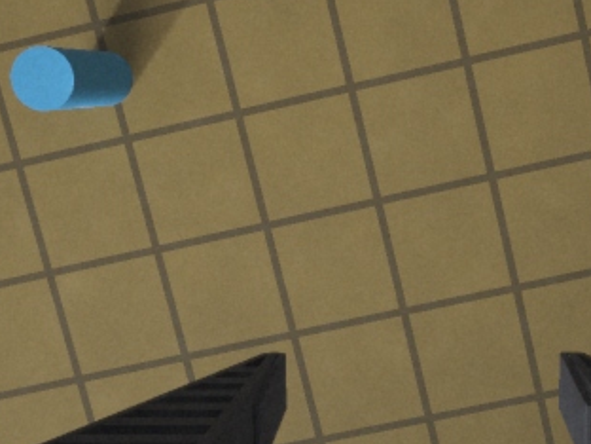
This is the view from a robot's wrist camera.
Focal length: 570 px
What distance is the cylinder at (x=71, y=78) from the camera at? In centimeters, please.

approx. 24.1 centimeters

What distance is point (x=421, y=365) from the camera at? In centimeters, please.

approx. 28.2 centimeters

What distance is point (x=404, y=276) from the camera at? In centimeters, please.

approx. 27.3 centimeters

